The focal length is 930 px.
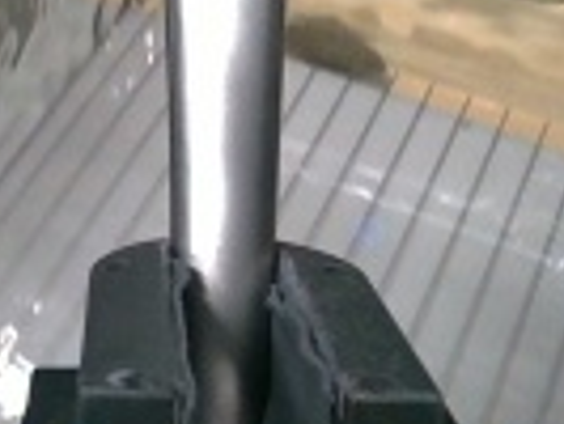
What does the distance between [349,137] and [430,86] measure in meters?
0.028

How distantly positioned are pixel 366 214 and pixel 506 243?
0.033 m

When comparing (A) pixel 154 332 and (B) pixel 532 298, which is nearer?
(A) pixel 154 332

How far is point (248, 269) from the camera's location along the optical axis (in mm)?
94

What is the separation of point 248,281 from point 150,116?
0.157 metres

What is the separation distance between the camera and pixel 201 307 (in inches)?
3.70

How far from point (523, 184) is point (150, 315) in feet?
0.563

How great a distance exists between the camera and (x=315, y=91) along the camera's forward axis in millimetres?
254

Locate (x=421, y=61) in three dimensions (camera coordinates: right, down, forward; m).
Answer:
(0.036, -0.040, 0.257)

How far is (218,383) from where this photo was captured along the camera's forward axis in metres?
0.094

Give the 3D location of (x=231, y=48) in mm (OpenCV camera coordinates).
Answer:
(-5, -15, 88)

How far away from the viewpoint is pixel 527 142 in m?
0.248

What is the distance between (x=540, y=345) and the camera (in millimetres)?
213

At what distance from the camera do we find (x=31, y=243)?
220 mm

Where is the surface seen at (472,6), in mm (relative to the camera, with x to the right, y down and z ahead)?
(47, -52, 247)

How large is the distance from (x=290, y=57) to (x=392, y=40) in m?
0.028

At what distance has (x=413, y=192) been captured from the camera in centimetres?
23.6

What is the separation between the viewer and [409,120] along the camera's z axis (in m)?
0.250

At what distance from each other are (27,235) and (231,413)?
0.141 meters
